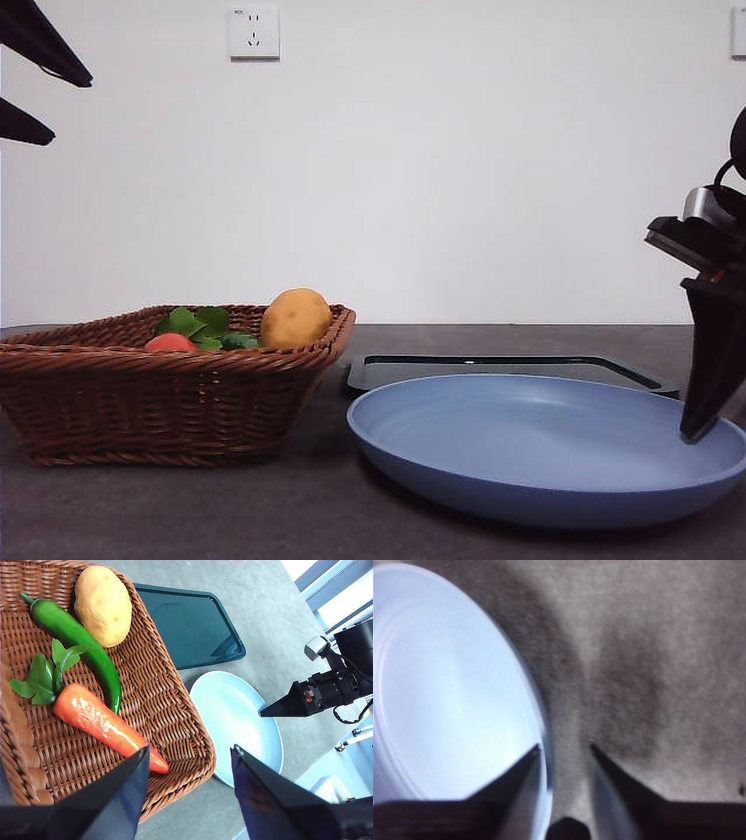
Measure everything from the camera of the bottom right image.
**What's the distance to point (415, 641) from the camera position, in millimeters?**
166 mm or so.

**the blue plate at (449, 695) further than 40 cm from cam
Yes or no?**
No

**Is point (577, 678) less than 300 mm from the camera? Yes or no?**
Yes

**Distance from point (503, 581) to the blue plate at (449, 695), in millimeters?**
Roughly 75 mm in a straight line.

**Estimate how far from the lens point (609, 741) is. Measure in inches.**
I'd say 5.2 in.

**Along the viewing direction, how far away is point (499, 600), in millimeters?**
Maybe 144 mm.

